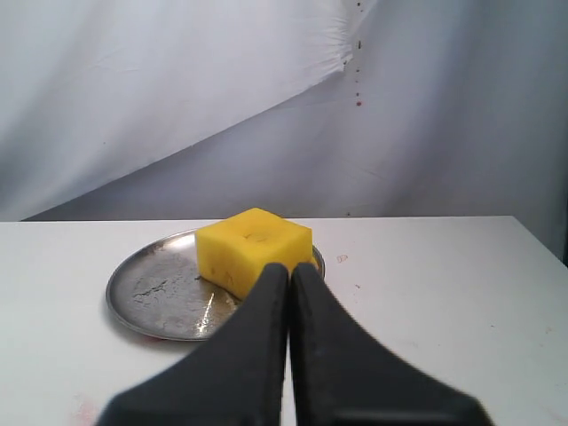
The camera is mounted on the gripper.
Input: Depth check: is the point at (177, 19) in front of the point at (339, 379) from the camera's point of view? Yes or no?
Output: no
Input: Depth check: is the point at (99, 387) in front of the point at (398, 84) from the camera's point of view? Yes or no?
Output: yes
Input: Depth check: is the point at (371, 202) in front of the point at (358, 255) from the camera's point of view? Yes or no?
Output: no
Input: Can you tell how far the point at (194, 315) is from the camera? (in inches) Digits only.
Output: 19.1
Input: The point at (339, 379) and the point at (99, 387): distance? (in inches) Digits only.
Output: 15.8
Input: Say how far the point at (177, 19) is from the point at (398, 84). (in inches) Digits only.
Output: 17.5
Input: Distance between the point at (358, 255) and the point at (371, 202) please
(in inches) Digits only.
Output: 16.2
